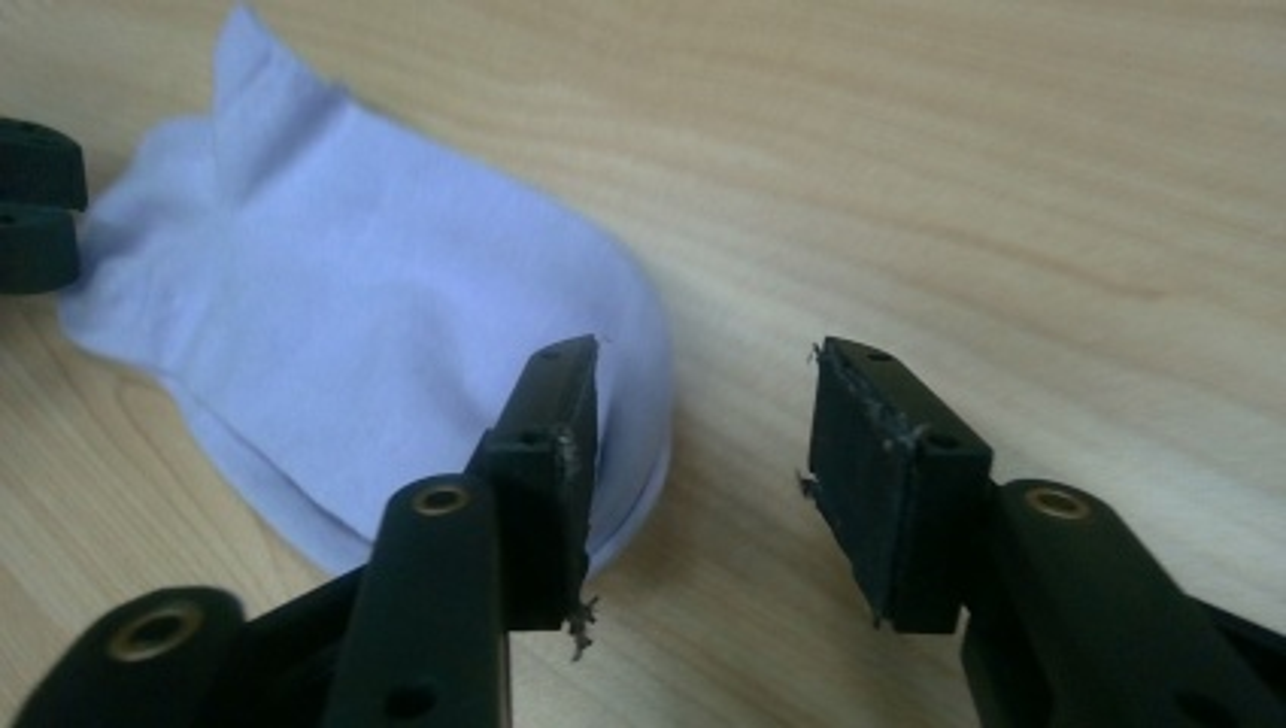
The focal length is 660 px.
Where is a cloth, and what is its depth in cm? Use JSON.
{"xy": [332, 280], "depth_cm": 16.1}
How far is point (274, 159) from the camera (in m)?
0.169
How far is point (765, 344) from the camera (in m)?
0.137
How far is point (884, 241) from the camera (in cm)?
14.1
